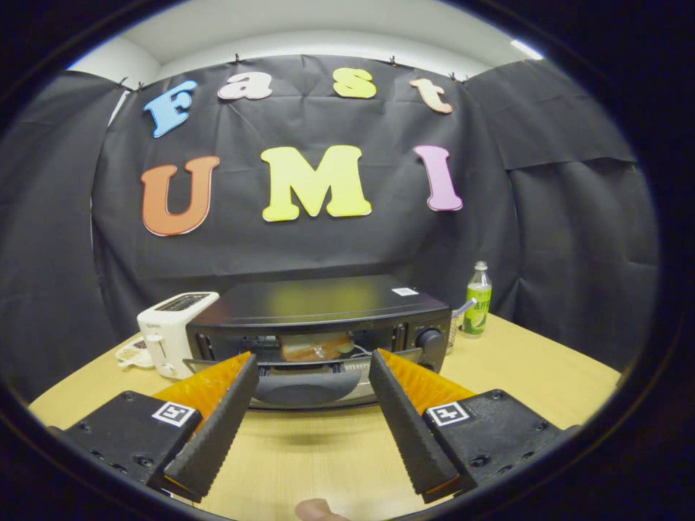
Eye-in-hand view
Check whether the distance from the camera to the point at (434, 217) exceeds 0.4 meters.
Yep.

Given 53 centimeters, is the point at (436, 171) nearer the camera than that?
Nope.

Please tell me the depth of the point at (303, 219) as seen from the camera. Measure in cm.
About 72.0 centimeters from the camera.

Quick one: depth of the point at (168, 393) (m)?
I'd estimate 0.068 meters.

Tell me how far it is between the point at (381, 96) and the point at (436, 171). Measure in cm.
~51.2 centimeters

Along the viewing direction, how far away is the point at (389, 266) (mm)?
That's 754 millimeters.

